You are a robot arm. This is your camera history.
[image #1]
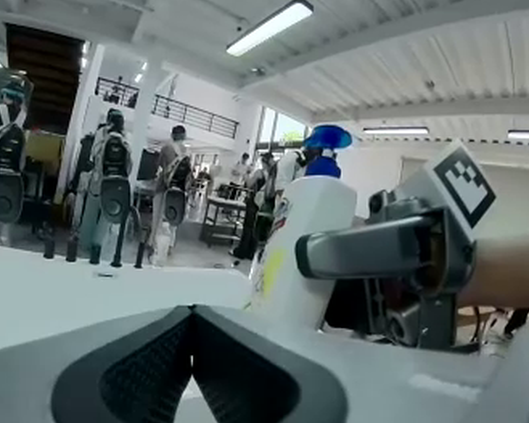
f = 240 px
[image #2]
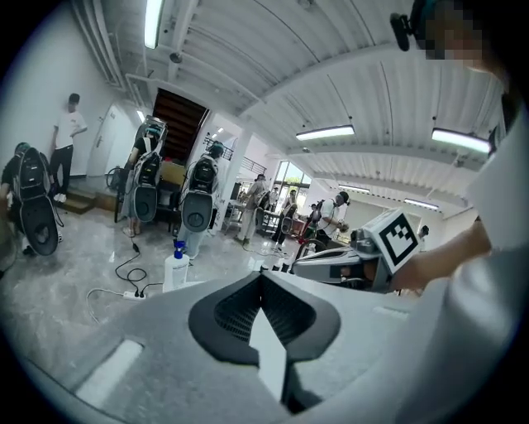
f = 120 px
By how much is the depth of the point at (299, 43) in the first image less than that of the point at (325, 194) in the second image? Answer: 2.12 m
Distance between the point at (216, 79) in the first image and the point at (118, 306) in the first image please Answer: 3.72 m
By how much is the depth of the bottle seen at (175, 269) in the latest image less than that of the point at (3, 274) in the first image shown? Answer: 0.17 m
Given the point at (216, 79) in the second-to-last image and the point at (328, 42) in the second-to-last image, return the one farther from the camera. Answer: the point at (216, 79) in the second-to-last image
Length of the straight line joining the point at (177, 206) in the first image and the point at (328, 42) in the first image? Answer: 2.62 m
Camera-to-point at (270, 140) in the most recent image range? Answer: 3.25 m
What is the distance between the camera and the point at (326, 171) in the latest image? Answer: 4.35 m
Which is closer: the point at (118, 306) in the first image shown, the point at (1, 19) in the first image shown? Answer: the point at (118, 306) in the first image shown
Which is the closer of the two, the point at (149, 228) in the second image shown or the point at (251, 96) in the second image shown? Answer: the point at (149, 228) in the second image shown
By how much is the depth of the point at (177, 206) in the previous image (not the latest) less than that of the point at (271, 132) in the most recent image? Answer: 0.44 m
